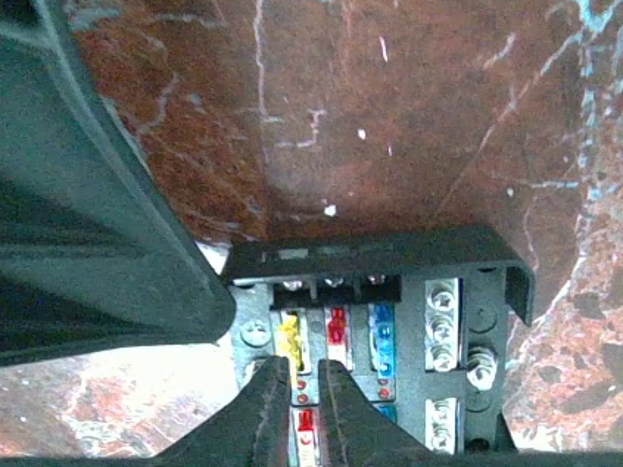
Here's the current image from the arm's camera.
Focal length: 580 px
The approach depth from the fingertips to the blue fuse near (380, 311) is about 2.1 cm.
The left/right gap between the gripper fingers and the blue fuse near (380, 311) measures 2.6 cm to the right.
